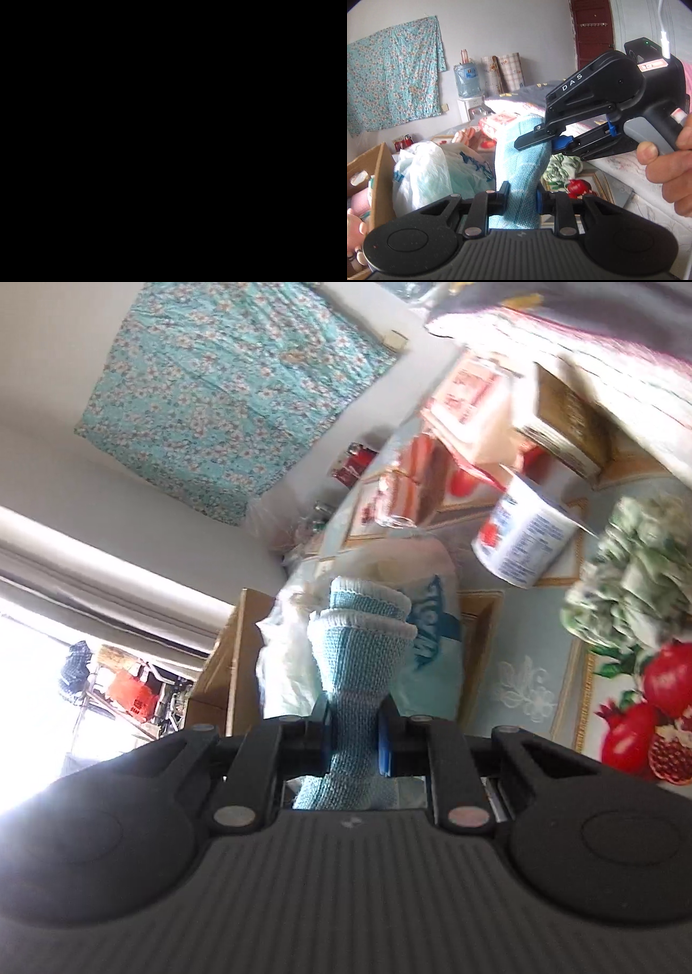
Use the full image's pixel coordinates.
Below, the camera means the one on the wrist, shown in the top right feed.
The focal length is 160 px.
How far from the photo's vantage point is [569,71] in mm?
2664

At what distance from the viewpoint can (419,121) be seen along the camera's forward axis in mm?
1584

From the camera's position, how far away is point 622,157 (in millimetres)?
301

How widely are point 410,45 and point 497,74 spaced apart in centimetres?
113.3

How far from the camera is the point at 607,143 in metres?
0.186

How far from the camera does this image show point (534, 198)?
0.126 meters

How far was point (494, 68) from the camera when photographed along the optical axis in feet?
5.694

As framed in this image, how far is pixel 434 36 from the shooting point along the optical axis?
4.231ft

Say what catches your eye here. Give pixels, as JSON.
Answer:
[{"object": "light blue knitted cloth", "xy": [521, 172]}, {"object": "open cardboard box", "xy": [379, 172]}]

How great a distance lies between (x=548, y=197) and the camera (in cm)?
10.8

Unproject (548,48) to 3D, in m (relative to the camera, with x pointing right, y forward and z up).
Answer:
(0.436, 2.197, 1.572)

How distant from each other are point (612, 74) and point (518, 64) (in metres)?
1.983

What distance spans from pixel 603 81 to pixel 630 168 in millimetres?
259

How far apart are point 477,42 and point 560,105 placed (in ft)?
6.530

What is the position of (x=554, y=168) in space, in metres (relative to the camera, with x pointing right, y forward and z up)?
(0.074, 0.347, -0.048)

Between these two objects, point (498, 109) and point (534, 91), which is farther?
point (534, 91)

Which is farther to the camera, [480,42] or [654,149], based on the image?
[480,42]

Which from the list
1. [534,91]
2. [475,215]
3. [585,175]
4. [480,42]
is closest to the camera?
[475,215]
